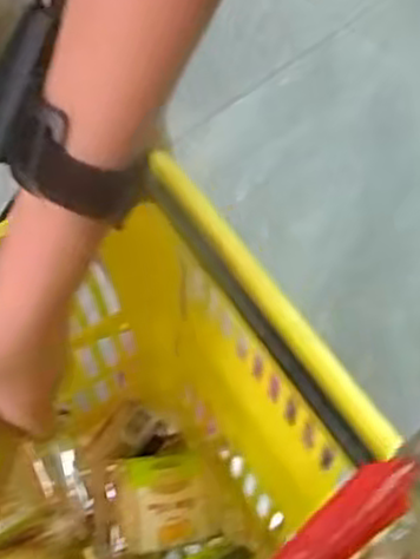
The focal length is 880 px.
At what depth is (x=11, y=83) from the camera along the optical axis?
37.3cm

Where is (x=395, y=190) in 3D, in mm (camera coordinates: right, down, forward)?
(248, -120, 1207)

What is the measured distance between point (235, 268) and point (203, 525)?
0.647 feet

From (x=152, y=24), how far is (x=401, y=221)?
933 mm

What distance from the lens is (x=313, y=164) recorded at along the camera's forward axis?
1.244m

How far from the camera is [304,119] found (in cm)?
127.1

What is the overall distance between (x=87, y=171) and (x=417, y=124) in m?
0.990

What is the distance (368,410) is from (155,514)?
19.5cm

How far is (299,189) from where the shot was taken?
1.234 metres

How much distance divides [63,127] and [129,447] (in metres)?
0.329

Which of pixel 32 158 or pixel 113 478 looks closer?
pixel 32 158

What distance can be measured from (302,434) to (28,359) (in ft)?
0.540

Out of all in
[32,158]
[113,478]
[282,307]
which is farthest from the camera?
[113,478]

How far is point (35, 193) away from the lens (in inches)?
13.42

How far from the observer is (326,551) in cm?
24.7

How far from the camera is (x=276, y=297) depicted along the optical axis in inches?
17.99

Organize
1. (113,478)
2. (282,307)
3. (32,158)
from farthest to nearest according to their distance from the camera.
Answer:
(113,478), (282,307), (32,158)

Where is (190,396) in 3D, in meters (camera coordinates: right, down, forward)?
(-0.014, 0.083, 0.624)

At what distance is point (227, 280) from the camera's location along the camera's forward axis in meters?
0.477

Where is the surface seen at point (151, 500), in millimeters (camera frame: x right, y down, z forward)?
(-37, 141, 561)

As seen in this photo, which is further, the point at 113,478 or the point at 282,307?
the point at 113,478

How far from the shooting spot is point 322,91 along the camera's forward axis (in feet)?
4.233
